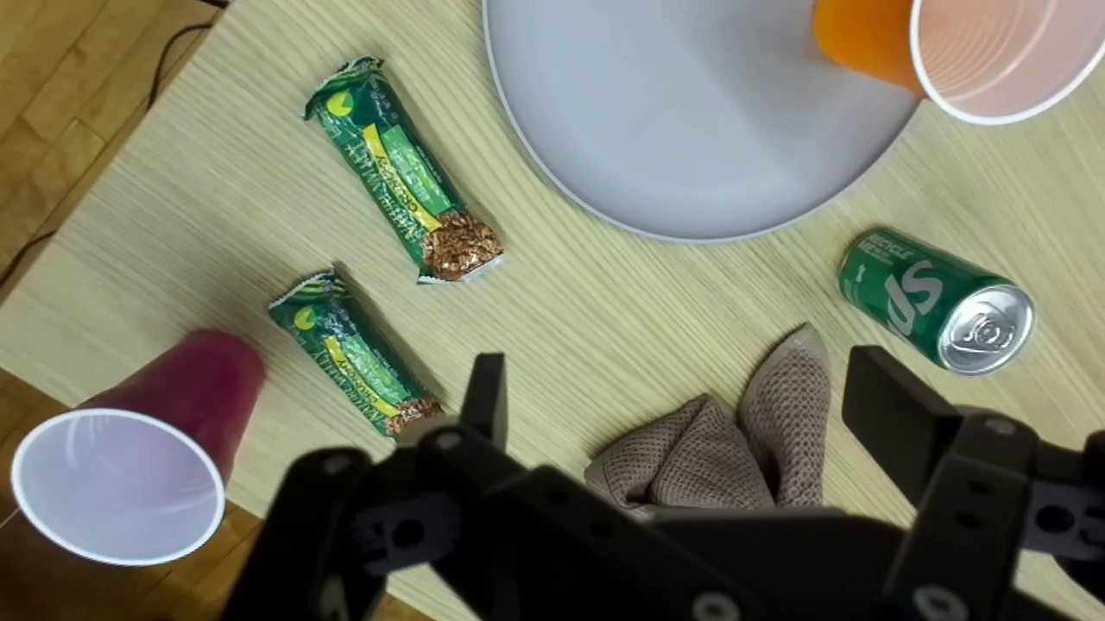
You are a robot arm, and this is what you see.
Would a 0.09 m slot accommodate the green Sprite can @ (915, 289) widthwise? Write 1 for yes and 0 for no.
1

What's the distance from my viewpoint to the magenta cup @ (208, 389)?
Around 0.339 m.

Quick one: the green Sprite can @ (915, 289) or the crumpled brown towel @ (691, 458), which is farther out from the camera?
The crumpled brown towel is the farther one.

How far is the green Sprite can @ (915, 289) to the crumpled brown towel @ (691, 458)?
About 0.175 m.

